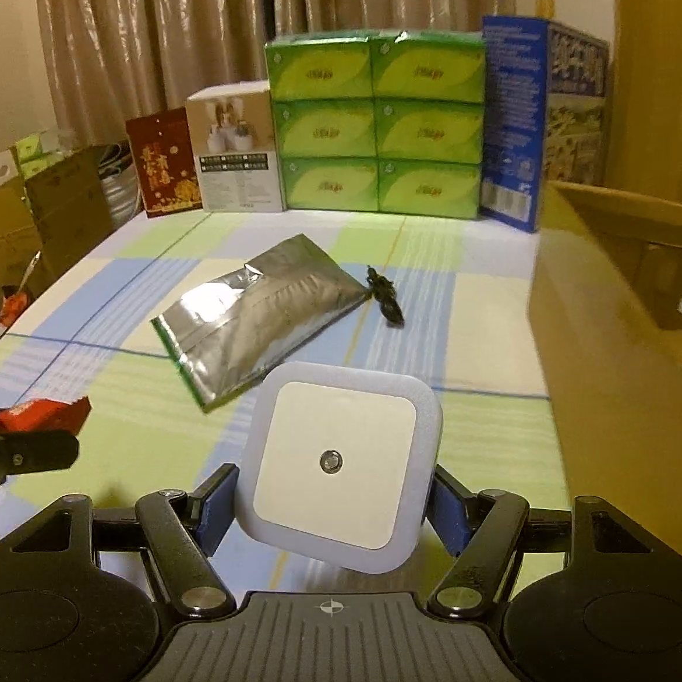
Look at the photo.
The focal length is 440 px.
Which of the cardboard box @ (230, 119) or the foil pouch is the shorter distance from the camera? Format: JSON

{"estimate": "foil pouch"}

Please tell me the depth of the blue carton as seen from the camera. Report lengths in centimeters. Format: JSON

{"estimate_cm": 36}

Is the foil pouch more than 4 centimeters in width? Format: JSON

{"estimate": true}

